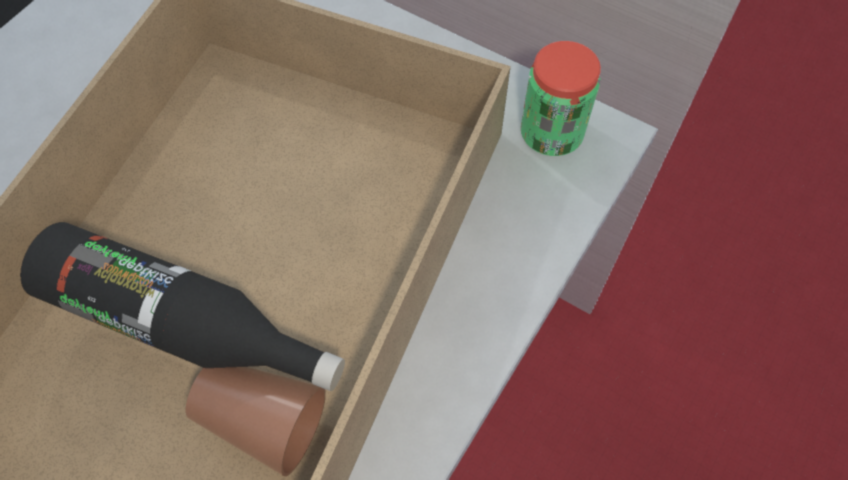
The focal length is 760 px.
Checking: how far is the cup at 258,413 from my camera right now (centimeters)? ~66 centimetres
Is the point at 763,227 more than 300 centimetres from where the picture was taken? No
How much distance separates the camera from the jar at 560,97 (centimeters)? ~79 centimetres
